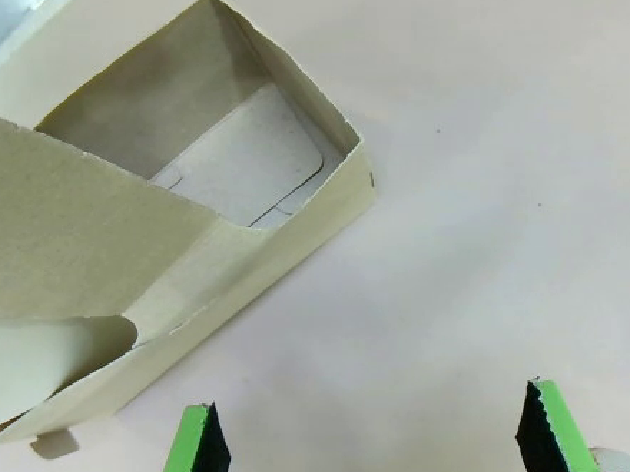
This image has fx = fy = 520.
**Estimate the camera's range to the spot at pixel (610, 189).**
approx. 222 millimetres

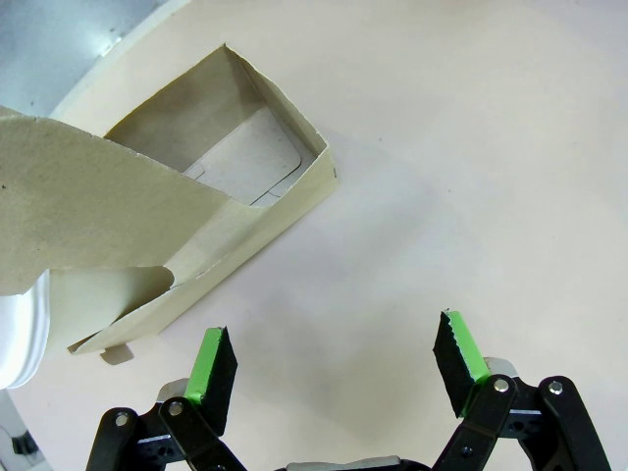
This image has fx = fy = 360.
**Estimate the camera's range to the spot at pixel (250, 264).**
approx. 248 millimetres

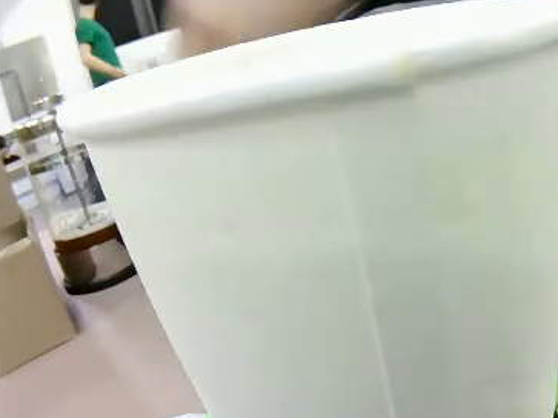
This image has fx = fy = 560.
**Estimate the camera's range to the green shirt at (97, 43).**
approx. 4010 millimetres

